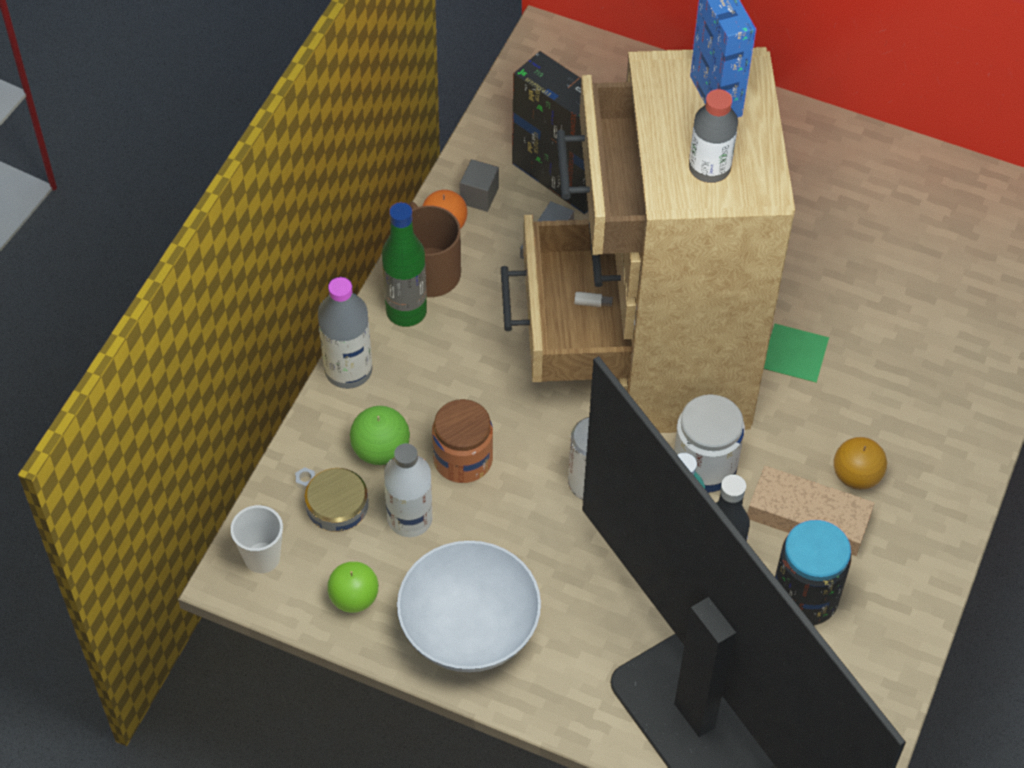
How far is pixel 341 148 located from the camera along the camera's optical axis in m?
3.30

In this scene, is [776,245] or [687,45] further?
[687,45]

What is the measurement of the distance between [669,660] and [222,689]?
0.95 metres

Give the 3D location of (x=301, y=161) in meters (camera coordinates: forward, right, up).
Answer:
(3.150, -0.316, 0.334)

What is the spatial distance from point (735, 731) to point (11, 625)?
4.436 feet

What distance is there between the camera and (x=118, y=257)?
12.658 feet

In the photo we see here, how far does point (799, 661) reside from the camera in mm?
2316

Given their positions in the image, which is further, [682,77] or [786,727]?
[682,77]

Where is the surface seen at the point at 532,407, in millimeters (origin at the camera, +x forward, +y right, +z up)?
(2944, 29, -33)

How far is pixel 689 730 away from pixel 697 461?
364 millimetres

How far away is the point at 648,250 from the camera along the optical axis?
2.56 metres

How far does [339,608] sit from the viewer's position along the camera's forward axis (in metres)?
2.74

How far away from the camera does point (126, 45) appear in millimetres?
4144

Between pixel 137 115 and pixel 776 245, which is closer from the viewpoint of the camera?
pixel 776 245

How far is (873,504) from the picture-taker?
2820 mm

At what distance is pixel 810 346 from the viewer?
9.853ft

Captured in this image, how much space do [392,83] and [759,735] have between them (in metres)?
1.36
